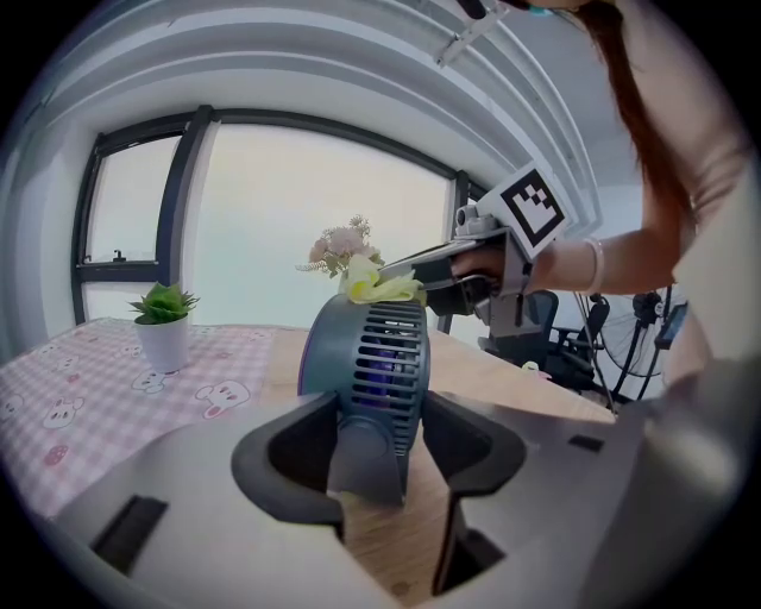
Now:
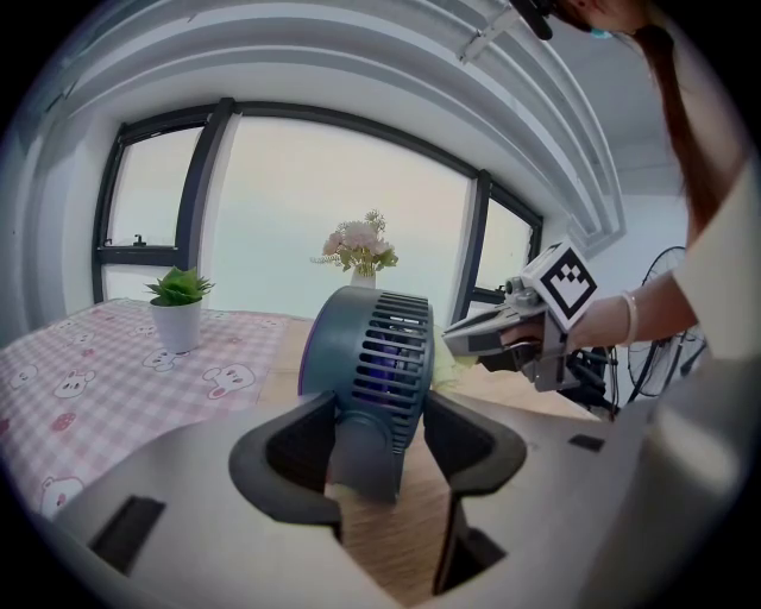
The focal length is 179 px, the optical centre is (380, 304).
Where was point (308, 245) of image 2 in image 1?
[291, 253]
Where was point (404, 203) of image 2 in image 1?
[386, 207]
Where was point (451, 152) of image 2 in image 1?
[429, 155]
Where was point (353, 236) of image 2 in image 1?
[339, 242]
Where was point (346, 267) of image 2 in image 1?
[333, 273]
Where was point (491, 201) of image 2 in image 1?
[470, 201]
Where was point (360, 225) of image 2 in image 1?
[346, 230]
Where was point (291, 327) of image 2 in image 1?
[281, 338]
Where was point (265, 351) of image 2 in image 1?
[257, 364]
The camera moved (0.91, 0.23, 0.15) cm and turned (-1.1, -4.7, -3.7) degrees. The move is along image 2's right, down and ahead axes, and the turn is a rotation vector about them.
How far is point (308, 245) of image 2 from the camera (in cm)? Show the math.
Same point in image 1: (291, 253)
Lens distortion: small
With the camera's turn undone = (291, 253) rotated by (1.1, 4.7, 3.7) degrees = (312, 246)
Disparity in x = 312 − 308 = 4 px, too small to triangulate
Depth by eye ≈ 88.7 cm
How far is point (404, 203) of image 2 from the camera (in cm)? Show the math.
Same point in image 1: (386, 207)
Lens distortion: too large to triangulate
Depth by eye ≈ 99.6 cm
